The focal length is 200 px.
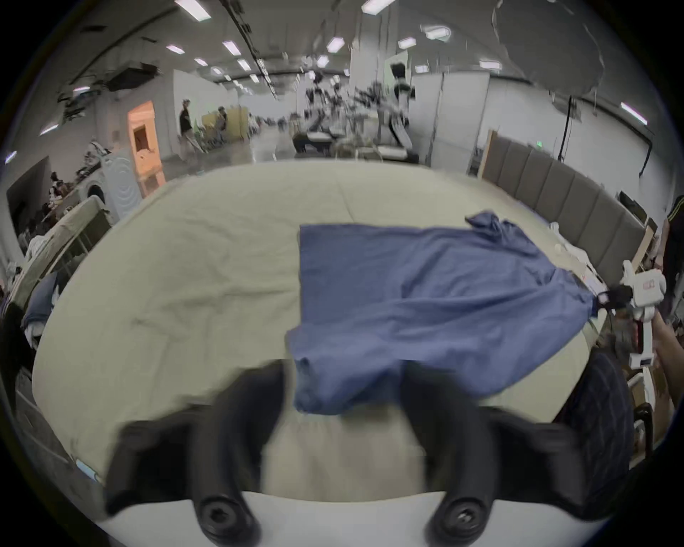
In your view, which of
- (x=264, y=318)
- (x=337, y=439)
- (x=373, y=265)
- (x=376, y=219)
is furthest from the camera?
(x=376, y=219)

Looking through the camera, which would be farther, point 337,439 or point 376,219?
point 376,219

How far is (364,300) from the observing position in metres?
0.279

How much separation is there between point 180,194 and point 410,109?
3384mm

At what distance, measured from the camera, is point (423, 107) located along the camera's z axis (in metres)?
2.174

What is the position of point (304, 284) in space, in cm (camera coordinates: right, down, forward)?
(-5.7, 1.5, 29.5)

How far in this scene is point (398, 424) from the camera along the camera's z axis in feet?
0.532

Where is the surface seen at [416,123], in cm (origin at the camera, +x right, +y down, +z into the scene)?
(114.6, -232.5, 241.9)

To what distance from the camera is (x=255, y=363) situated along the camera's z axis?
19.8 centimetres

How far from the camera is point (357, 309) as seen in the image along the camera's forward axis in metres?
0.265

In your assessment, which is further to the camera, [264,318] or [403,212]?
[403,212]

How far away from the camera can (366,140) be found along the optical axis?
57.43 inches

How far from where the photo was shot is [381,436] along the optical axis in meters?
0.153

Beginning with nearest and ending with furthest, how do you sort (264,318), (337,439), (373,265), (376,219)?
1. (337,439)
2. (264,318)
3. (373,265)
4. (376,219)

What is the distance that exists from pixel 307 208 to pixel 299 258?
0.680 feet

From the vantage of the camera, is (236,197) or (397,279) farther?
(236,197)

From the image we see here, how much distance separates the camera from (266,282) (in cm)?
29.2

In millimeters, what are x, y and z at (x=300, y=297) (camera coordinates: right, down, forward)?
(-58, 32, 277)

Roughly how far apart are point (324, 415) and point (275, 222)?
390mm

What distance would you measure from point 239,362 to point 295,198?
471 millimetres

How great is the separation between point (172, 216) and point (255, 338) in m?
0.514

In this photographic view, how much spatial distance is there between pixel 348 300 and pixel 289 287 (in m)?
0.089

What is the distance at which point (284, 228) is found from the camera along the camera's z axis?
1.357ft
